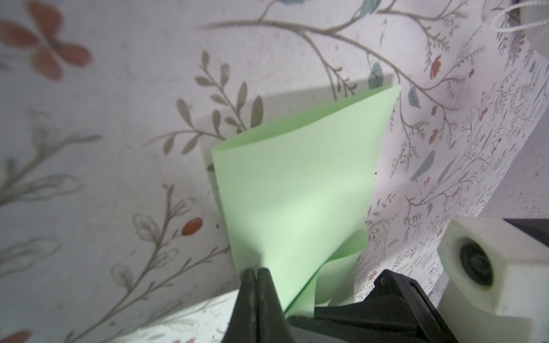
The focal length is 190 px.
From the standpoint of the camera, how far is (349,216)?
12.5cm

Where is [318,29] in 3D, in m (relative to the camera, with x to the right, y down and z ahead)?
(0.021, -0.045, 0.065)

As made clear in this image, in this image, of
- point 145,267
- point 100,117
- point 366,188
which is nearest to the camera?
point 100,117

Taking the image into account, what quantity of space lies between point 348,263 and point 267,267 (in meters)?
0.079

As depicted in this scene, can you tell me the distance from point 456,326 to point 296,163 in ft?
0.490

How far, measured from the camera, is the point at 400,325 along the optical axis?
0.383ft

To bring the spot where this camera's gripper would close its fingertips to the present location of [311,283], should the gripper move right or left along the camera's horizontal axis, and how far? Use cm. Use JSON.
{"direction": "right", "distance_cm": 3.6}

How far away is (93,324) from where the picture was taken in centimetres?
6.5

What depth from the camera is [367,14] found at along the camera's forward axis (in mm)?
73

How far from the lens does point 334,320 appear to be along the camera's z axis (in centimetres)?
12.0

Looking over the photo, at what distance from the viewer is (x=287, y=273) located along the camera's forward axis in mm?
110

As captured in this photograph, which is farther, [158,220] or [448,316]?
[448,316]

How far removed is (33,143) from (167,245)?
0.141ft

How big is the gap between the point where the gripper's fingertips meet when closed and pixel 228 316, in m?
0.027

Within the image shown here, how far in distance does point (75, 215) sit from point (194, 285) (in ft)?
0.165

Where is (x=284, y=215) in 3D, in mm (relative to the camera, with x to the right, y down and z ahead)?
(12, 20, 89)

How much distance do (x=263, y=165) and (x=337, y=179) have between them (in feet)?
0.158

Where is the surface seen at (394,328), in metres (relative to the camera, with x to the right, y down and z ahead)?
(0.083, 0.090, 0.117)

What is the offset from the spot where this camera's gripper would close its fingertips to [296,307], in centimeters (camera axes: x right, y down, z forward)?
(2.5, 3.2, 2.9)

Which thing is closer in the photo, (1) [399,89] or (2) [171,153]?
(2) [171,153]

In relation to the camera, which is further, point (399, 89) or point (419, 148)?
point (419, 148)

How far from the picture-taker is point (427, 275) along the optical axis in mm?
387

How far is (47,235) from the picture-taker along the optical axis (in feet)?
0.161

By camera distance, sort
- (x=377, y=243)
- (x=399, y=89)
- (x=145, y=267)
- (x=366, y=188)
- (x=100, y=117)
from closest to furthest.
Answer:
(x=100, y=117)
(x=145, y=267)
(x=399, y=89)
(x=366, y=188)
(x=377, y=243)

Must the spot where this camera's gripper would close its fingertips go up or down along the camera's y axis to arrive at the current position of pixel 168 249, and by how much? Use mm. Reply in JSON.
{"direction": "up", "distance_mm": 25}

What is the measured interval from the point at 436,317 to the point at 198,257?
16.5cm

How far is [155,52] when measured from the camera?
0.046m
